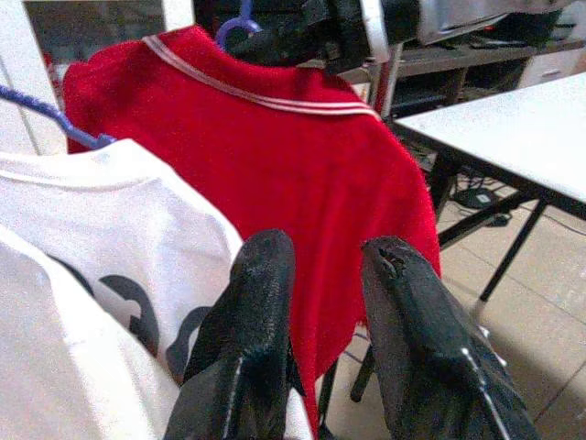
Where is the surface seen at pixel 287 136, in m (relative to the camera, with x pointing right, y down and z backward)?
(-0.007, -0.065, -0.293)

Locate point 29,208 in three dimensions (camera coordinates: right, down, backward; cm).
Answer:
(-15.7, -0.6, -21.9)

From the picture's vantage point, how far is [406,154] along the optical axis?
0.925 feet

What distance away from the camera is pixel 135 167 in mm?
197

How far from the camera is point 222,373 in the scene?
59 mm

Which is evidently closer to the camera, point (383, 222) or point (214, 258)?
point (214, 258)

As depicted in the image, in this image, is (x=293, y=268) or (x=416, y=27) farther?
(x=416, y=27)

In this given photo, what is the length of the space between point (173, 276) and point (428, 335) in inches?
7.23

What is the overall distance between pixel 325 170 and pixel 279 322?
232 millimetres

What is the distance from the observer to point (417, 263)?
0.078 meters

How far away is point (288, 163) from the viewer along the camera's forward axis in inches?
11.63

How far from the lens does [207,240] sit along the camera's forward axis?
206 millimetres

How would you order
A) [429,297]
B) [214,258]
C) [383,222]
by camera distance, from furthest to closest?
[383,222]
[214,258]
[429,297]

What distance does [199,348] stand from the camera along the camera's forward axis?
66 millimetres

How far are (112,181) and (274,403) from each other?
0.569 feet

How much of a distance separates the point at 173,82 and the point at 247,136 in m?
0.079

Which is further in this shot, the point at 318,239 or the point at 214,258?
the point at 318,239

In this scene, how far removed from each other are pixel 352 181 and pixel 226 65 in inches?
5.15

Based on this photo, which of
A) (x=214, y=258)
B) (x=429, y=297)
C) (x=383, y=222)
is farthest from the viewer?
(x=383, y=222)

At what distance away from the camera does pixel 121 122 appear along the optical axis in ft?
1.067

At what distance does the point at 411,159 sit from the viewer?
0.924ft

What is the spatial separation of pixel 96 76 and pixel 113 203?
0.178 metres

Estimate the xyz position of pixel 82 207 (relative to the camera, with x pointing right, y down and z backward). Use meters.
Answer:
(-0.123, -0.007, -0.214)
